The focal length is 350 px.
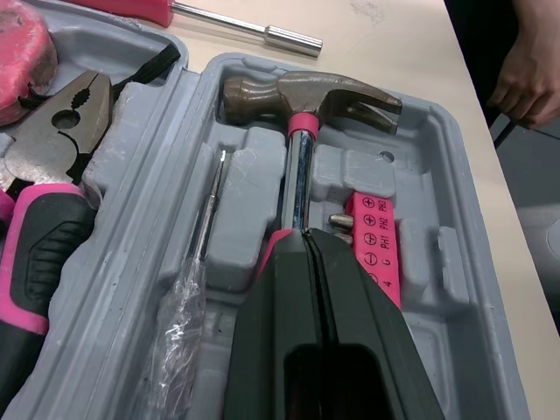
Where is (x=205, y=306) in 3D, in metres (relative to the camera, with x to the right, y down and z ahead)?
(-0.022, 0.028, 0.103)

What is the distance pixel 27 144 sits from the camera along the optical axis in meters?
0.12

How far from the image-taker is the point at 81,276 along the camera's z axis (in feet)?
0.32

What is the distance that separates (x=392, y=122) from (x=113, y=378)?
0.439 ft

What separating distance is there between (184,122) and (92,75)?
4.4cm

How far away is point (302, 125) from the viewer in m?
0.14

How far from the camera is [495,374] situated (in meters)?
0.10

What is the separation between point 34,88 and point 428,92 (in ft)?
0.66

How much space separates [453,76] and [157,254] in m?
0.21

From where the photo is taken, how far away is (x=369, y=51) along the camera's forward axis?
21.7 centimetres

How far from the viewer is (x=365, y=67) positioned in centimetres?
20.5

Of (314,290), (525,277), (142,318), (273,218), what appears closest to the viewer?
(314,290)

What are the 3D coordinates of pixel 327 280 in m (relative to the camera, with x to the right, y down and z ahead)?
(0.010, 0.014, 0.070)

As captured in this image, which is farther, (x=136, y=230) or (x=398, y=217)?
(x=398, y=217)

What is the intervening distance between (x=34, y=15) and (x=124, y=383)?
0.501ft

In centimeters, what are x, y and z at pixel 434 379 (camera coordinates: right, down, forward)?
(5.0, 5.3, 10.9)

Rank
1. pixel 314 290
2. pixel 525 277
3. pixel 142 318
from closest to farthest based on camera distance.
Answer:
1. pixel 314 290
2. pixel 142 318
3. pixel 525 277

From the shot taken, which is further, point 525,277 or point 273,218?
point 525,277

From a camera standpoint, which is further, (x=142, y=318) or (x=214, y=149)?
(x=214, y=149)

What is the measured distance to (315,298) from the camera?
0.221 feet

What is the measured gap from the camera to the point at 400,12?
251 millimetres

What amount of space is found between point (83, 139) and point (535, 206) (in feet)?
1.13

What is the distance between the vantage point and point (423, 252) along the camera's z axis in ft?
0.42
